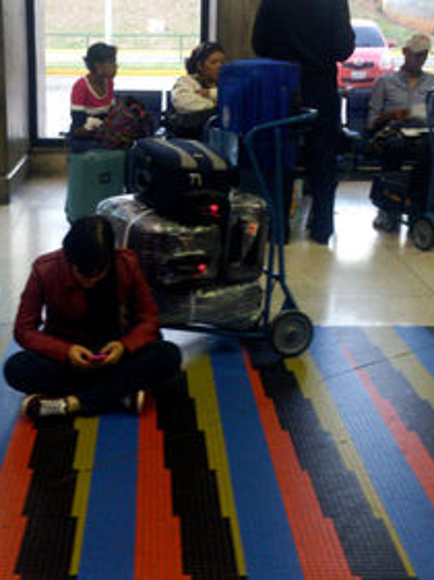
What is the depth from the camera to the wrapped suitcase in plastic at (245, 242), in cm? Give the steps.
Opposite edges: (250, 193), (241, 282)
Actual size across the view ≈ 39.0 cm
Size in pixels = √((250 - 241)² + (282 - 193)²) = 89 px
Focal length ≈ 990 px
Distance from the camera = focal length · actual size / size in pixels = 990 · 39.0 / 89 = 433.8 cm
